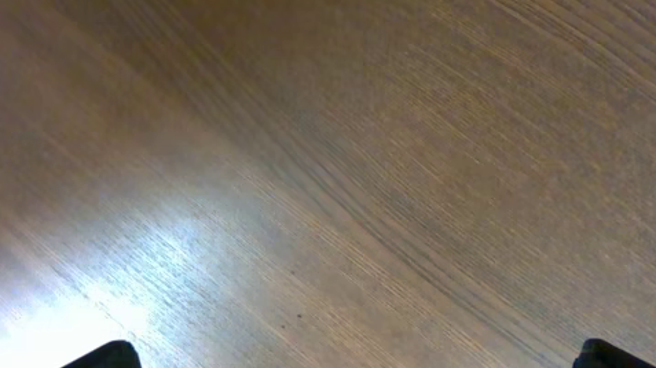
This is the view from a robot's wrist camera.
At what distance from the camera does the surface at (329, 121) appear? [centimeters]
The camera is 30.7 cm from the surface at (329, 121).

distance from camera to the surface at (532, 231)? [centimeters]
26.5 cm from the camera.

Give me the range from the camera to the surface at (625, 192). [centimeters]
Depth: 24.5 cm.

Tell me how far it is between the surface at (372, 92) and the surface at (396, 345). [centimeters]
Straight line: 17.4 cm.

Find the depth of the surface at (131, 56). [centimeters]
It's about 36.0 cm away.

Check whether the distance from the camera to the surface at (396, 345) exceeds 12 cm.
yep

